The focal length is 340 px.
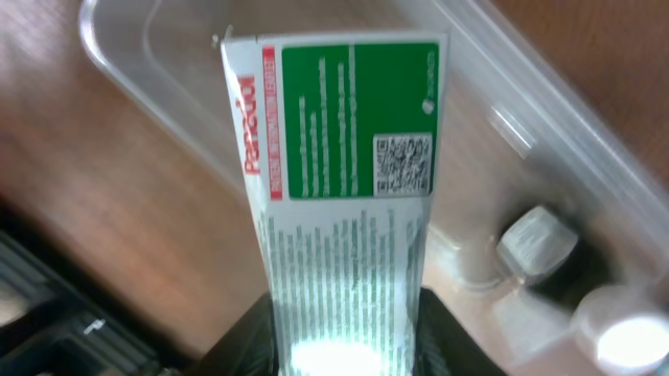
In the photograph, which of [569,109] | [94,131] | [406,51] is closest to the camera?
[406,51]

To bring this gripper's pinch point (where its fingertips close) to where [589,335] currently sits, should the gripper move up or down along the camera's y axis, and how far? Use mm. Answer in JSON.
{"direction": "down", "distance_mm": 34}

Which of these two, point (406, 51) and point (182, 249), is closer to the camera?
point (406, 51)

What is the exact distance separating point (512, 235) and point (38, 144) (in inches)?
15.67

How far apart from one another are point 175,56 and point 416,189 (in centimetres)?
25.2

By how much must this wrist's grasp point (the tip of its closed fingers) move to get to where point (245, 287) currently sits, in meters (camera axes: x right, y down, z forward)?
(-0.079, 0.058, 0.216)

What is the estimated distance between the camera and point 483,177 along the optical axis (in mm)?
251

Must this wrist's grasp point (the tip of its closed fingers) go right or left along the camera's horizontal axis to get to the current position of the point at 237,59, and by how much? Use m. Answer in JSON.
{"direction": "left", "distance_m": 0.018}

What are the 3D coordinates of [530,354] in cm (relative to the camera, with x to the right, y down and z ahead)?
(12.9, 10.9, 21.7)

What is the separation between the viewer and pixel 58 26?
26.3 centimetres

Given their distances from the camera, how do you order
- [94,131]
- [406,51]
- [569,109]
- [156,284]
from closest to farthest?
1. [406,51]
2. [569,109]
3. [94,131]
4. [156,284]

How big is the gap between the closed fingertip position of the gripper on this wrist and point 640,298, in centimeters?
15.7

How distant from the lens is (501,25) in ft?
0.72

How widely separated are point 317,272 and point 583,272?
17.7cm

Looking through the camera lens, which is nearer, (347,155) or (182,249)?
(347,155)

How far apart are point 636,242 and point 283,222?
298mm

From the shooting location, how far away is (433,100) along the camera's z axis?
6.6 cm

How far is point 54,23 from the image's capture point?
0.26m

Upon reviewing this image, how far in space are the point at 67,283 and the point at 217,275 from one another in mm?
159

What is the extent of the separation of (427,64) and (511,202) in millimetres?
226

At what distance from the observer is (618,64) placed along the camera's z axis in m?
0.22

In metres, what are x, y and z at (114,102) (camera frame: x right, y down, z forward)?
(-0.178, -0.069, 0.275)

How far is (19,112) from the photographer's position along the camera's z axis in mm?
290

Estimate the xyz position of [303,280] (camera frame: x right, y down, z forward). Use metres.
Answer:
(-0.006, 0.021, 0.077)

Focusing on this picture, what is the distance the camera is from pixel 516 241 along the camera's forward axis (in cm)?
23.1

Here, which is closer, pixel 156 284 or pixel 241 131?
pixel 241 131

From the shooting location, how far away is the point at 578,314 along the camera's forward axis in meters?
0.17
